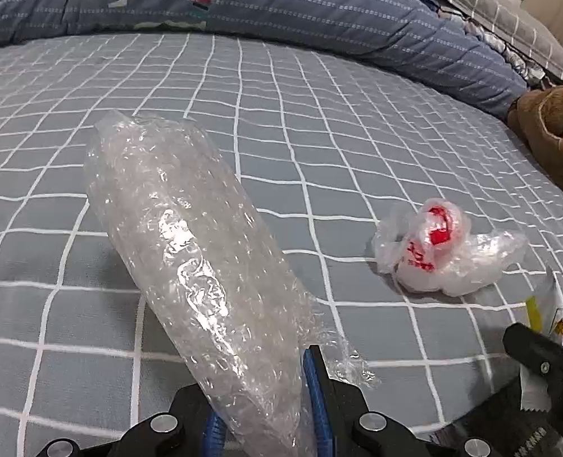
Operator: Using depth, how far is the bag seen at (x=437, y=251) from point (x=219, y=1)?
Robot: 60.9 centimetres.
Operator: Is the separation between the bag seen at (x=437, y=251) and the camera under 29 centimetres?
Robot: Yep.
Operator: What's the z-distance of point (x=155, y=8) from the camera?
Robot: 53.8 centimetres.
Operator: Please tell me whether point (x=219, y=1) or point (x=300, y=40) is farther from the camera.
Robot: Point (x=300, y=40).
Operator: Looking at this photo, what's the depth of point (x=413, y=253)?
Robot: 18.6 centimetres.
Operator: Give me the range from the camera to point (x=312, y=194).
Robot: 25.8 centimetres.
